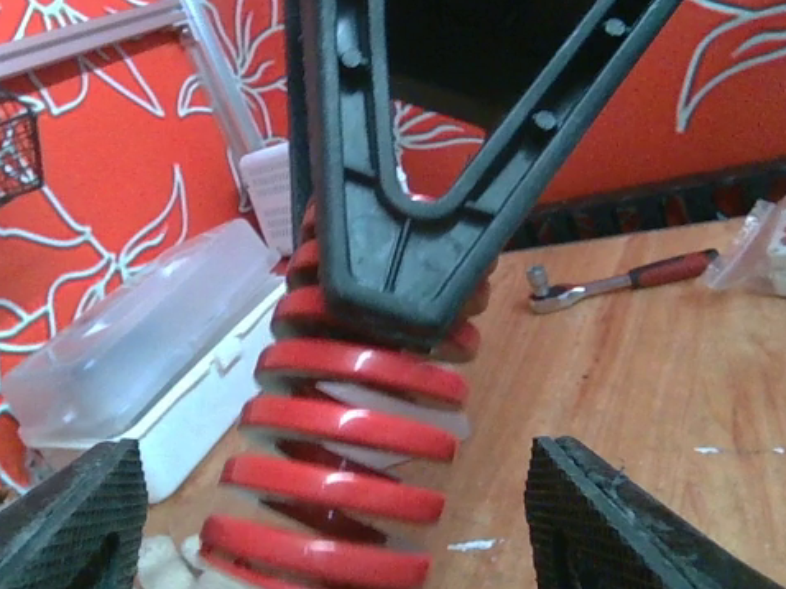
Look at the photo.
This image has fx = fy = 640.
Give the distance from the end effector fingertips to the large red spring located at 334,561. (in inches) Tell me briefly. The separation between the fingertips and the large red spring located at 334,561 measures 1.1 inches.
